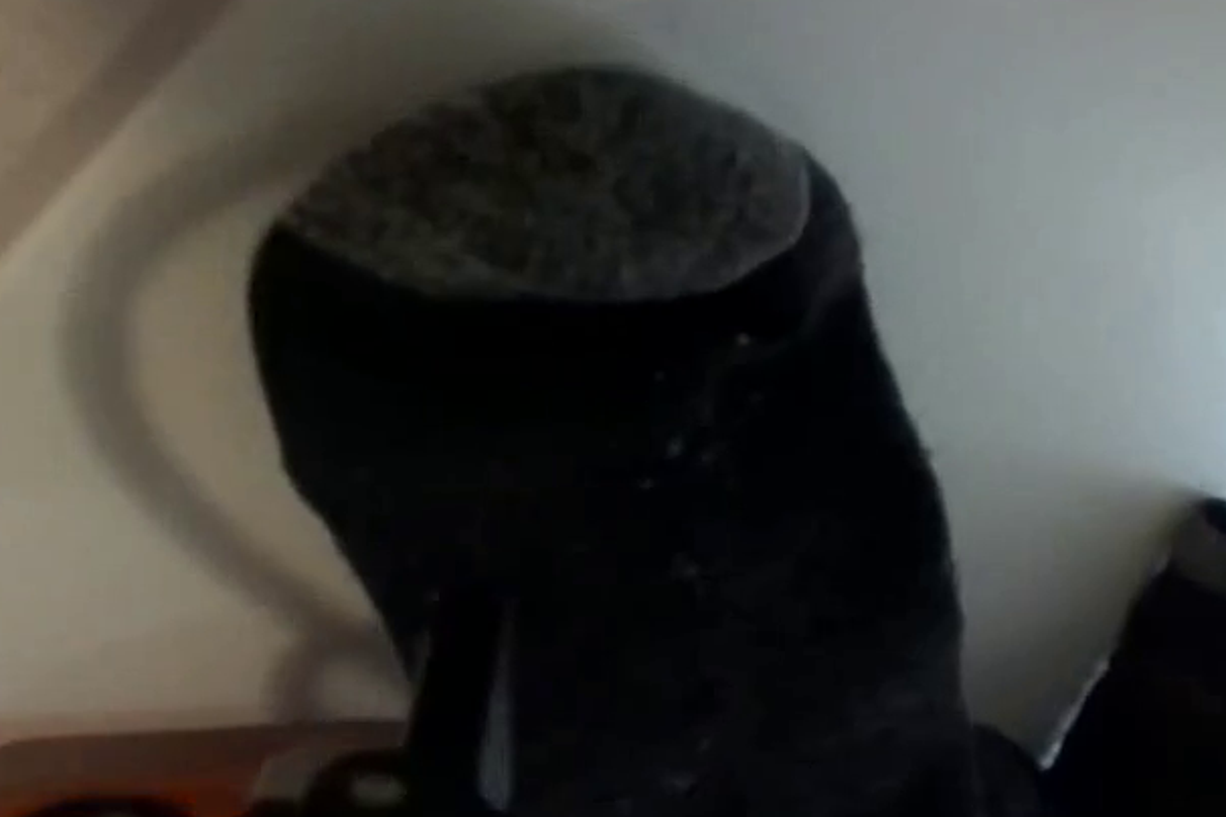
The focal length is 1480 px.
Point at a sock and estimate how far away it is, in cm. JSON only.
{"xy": [591, 417], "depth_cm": 17.3}
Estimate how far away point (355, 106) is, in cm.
17.3
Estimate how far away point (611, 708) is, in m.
0.195
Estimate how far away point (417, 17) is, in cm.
17.0
